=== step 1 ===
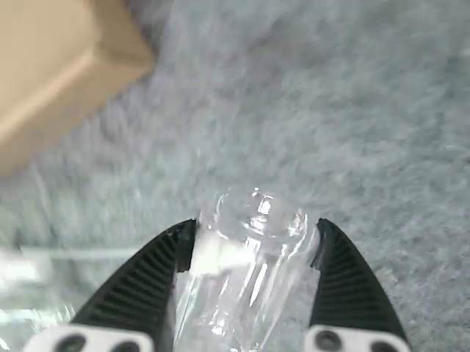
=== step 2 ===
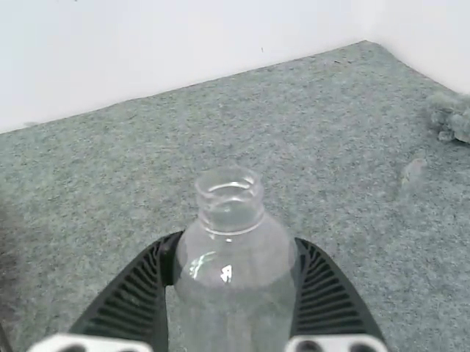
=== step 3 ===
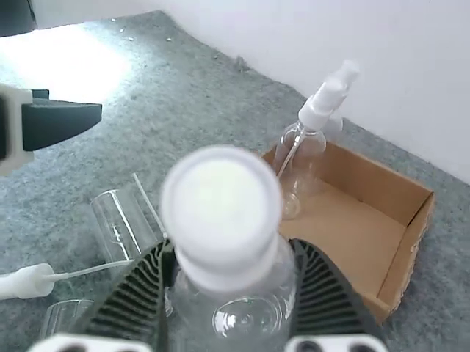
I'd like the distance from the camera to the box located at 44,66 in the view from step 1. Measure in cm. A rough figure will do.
Around 18 centimeters.
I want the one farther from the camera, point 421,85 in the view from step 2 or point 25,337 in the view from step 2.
I think point 421,85 in the view from step 2.
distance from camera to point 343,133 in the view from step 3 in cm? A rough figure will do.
Maybe 49 centimeters.
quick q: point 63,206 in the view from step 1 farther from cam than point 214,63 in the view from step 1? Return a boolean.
True
